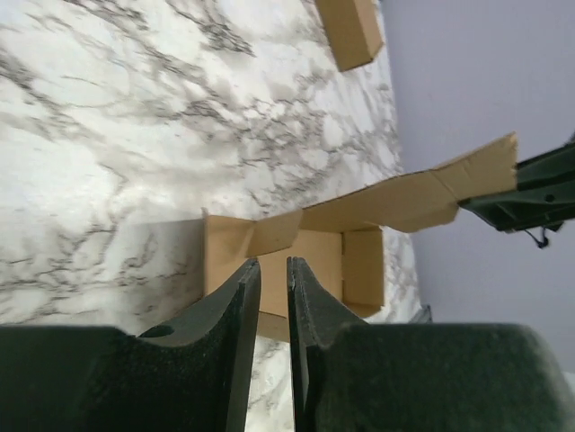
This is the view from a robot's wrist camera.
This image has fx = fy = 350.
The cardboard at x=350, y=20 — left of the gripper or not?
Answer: no
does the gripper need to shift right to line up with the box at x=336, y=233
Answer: yes
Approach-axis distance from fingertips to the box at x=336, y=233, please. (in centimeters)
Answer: 18.2 centimeters
